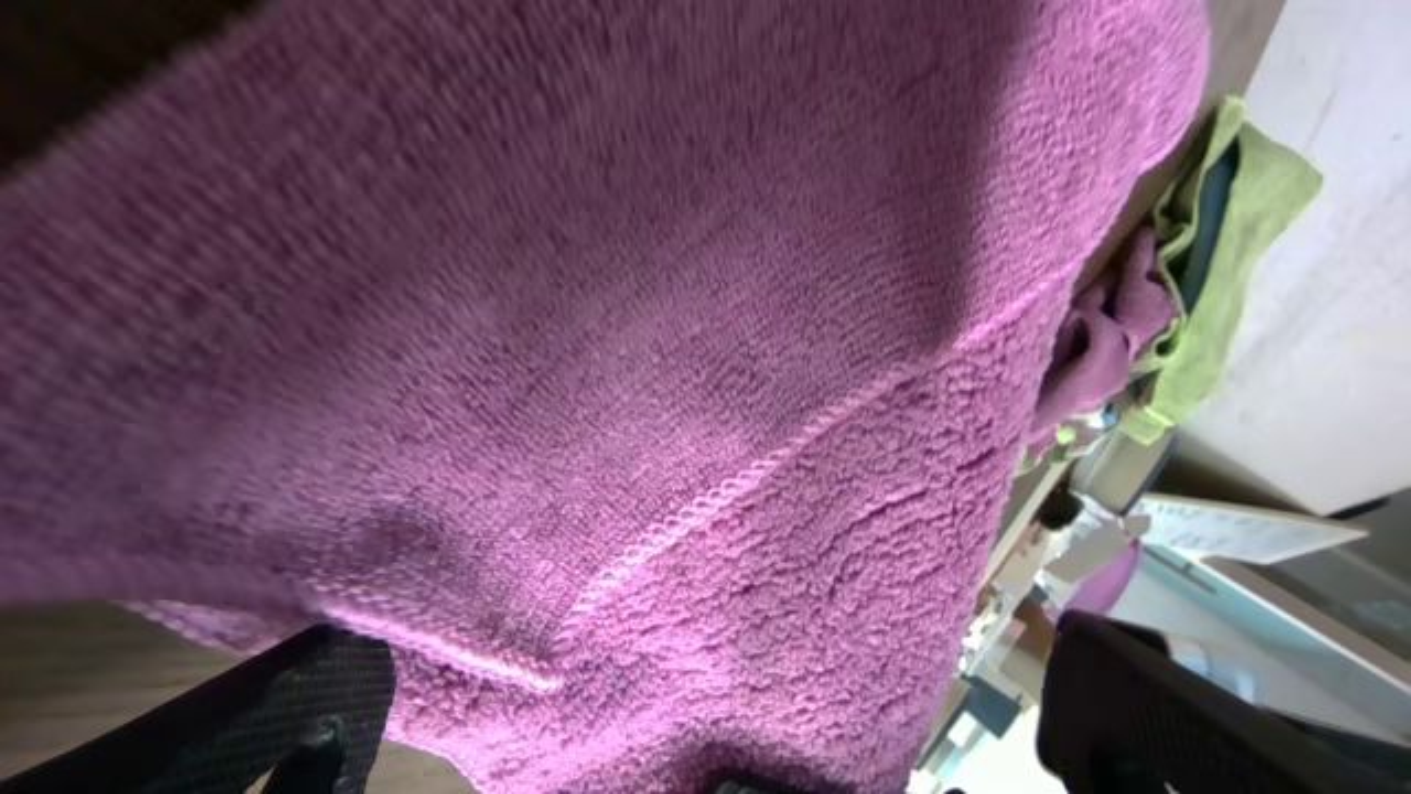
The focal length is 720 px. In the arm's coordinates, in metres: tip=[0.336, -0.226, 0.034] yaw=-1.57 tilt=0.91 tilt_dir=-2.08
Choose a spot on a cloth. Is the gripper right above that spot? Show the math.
Cloth: pixel (605, 431)
Spot straight below the gripper: (553, 518)
Gap right in the image ≈ 0.012 m
Gap up in the image ≈ 0.010 m
Image right, in the arm's axes = (cos(yaw), sin(yaw)) = (cos(-1.57), sin(-1.57)) = (0.001, -1.000)
Image up, in the arm's axes = (-sin(yaw), cos(yaw)) = (1.000, 0.001)
Move = gap right × image right + gap up × image up = 0.012 × (0.001, -1.000) + 0.010 × (1.000, 0.001) = (0.010, -0.012) m
Target = tip + move = (0.336, -0.226) + (0.010, -0.012) = (0.346, -0.238) m
Distance to move = √(0.010² + (-0.012)²) = 0.016 m
Lined up (within 0.02 m)? 0.016 < 0.02, so yes
